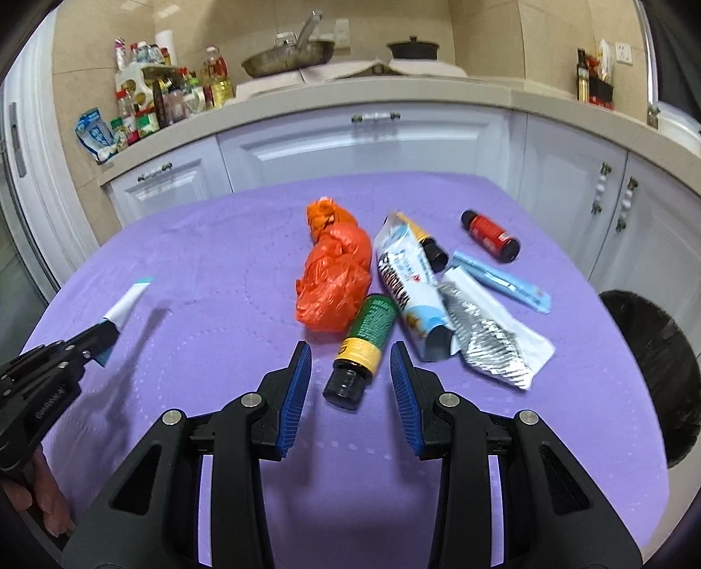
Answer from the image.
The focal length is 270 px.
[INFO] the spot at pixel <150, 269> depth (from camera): 28 centimetres.
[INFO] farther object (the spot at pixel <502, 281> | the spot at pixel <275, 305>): The spot at pixel <275, 305>.
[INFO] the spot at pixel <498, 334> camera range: 14 centimetres.
